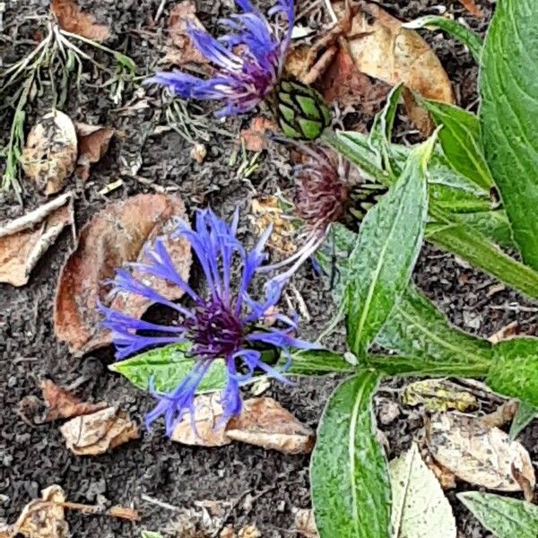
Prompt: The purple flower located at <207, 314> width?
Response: Somewhere near 5.2 cm.

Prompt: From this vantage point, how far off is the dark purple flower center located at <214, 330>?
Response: Around 42.1 cm.

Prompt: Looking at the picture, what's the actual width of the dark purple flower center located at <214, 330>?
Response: roughly 1.4 cm

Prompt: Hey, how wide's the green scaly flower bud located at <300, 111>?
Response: I'd say 1.2 cm.

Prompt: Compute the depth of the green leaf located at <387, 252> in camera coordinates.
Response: Roughly 41.5 cm.

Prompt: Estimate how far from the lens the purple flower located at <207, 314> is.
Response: The depth is 42.2 cm.

